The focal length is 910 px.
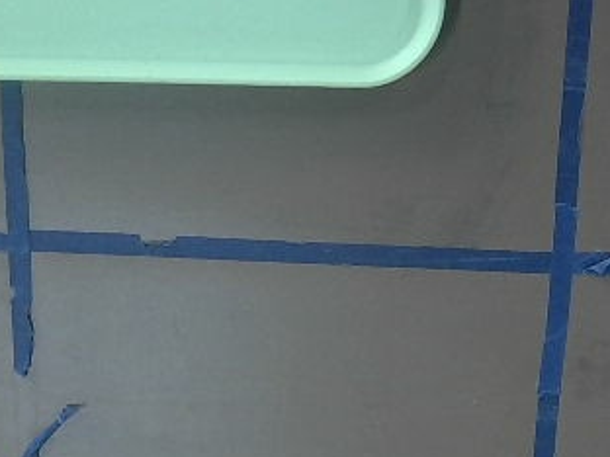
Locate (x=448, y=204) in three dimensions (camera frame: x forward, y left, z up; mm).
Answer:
(404, -64, 11)

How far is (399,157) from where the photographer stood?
403mm

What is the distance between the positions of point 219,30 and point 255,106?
0.113 feet

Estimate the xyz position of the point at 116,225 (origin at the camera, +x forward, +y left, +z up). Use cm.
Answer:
(42.3, 8.4, 0.1)

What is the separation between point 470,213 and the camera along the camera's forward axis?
1.325 ft

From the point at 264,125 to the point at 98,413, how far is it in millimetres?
158

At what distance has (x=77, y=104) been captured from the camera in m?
0.416

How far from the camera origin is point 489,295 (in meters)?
0.409

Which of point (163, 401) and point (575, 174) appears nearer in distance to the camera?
point (575, 174)

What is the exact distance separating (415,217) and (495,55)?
78 millimetres

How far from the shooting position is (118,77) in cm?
39.3

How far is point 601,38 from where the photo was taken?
1.266ft

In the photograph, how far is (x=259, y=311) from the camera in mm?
422

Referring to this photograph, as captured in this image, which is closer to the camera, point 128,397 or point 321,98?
point 321,98

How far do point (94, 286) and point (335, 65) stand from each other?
14.8cm

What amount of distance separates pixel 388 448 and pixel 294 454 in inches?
1.78

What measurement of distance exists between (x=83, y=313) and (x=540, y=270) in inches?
8.31

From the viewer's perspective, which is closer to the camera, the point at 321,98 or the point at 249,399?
the point at 321,98

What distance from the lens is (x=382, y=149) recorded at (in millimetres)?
404

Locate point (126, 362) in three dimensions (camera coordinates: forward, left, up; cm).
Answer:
(43.3, 8.3, -6.3)

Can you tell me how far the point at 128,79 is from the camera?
393 millimetres
